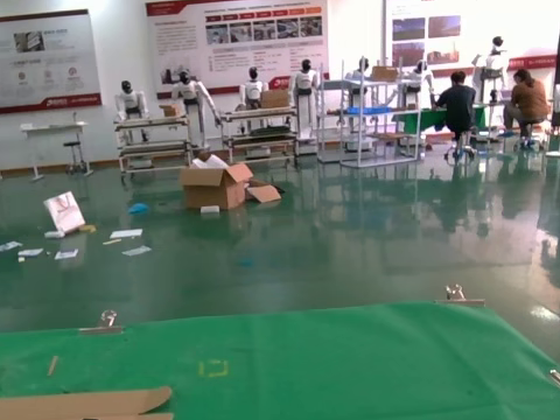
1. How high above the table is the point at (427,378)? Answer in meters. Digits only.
0.00
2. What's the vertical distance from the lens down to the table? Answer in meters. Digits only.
0.34
